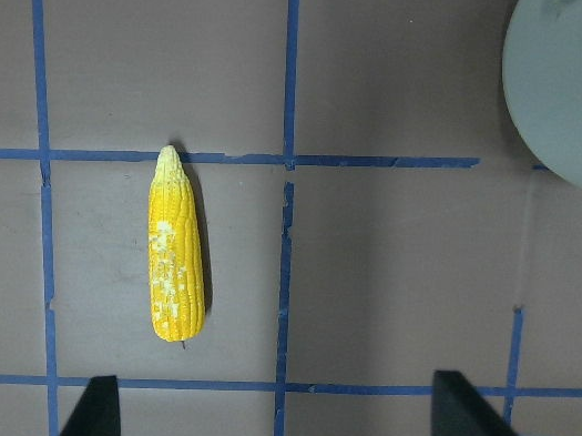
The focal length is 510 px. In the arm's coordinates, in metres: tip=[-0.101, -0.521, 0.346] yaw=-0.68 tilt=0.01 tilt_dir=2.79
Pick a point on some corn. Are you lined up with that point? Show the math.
Corn: at (173, 246)
Spot straight below the gripper: (248, 218)
Error right in the picture ≈ -0.071 m
Error up in the picture ≈ -0.017 m
Picture right, in the arm's axes = (cos(yaw), sin(yaw)) = (cos(-0.68), sin(-0.68)) = (0.778, -0.629)
Picture up, in the arm's axes = (-sin(yaw), cos(yaw)) = (0.629, 0.778)
Move = error right * picture right + error up * picture up = -0.071 * (0.778, -0.629) + (-0.017) * (0.629, 0.778) = (-0.066, 0.031) m
New position = tip + move = (-0.101, -0.521) + (-0.066, 0.031) = (-0.167, -0.490) m
Distance to move = sqrt((-0.066)^2 + 0.031^2) = 0.073 m
Lined up (within 0.02 m)? 0.073 >= 0.02, so no
